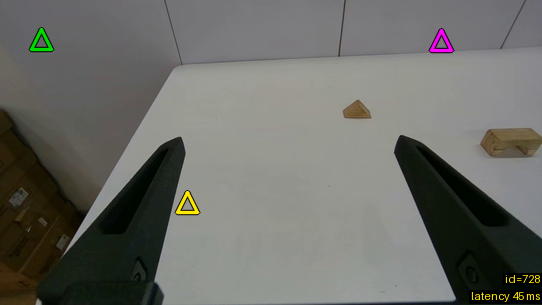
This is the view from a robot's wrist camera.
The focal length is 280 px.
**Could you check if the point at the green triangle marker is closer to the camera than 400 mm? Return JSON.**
{"estimate": false}

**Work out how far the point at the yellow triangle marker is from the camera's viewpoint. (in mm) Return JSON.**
{"estimate_mm": 370}

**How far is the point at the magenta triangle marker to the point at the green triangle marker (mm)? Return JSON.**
{"estimate_mm": 966}

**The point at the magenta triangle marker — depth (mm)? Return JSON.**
{"estimate_mm": 681}

